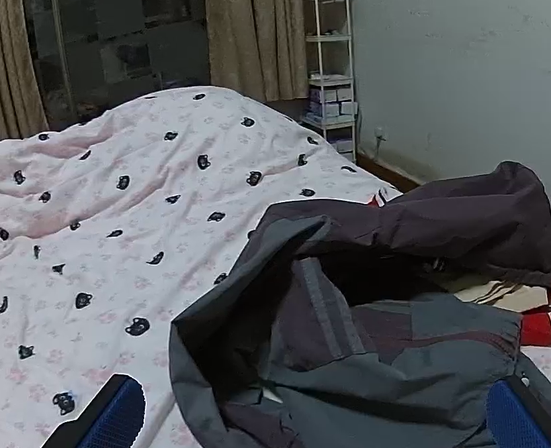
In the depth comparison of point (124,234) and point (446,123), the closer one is point (124,234).
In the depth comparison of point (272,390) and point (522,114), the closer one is point (272,390).
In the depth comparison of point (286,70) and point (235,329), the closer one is point (235,329).
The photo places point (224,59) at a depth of 2055 mm.
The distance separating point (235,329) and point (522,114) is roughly 1289 mm.
